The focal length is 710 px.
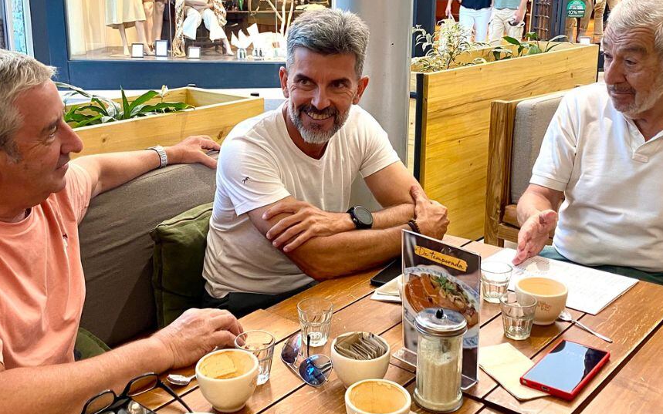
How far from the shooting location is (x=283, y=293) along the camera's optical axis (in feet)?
7.60

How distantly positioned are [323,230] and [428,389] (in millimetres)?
817

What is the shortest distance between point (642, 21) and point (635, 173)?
0.49m

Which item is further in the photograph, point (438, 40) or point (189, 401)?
point (438, 40)

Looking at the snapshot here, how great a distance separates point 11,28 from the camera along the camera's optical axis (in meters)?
8.46

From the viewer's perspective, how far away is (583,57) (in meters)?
5.25

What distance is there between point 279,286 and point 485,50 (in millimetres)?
3366

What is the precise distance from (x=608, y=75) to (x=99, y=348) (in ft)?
6.07

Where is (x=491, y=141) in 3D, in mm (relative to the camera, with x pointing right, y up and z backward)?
(840, 345, -3766)

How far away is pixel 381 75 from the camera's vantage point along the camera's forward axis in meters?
3.17

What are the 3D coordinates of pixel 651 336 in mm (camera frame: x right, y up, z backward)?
(753, -305, -1687)

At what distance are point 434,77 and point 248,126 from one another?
1720mm

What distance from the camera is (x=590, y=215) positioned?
2544 millimetres

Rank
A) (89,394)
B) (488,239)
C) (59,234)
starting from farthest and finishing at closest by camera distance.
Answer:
(488,239) → (59,234) → (89,394)

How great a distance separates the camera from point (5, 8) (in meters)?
8.45

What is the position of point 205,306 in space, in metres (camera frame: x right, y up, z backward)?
(-0.42, -0.34, -2.38)

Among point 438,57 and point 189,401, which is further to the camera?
point 438,57

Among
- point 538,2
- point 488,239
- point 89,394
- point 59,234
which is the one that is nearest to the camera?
point 89,394

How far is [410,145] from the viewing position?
6.96 metres

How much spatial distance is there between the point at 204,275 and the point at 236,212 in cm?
30

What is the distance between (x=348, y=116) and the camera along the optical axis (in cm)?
237

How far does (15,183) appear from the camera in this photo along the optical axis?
1545 mm
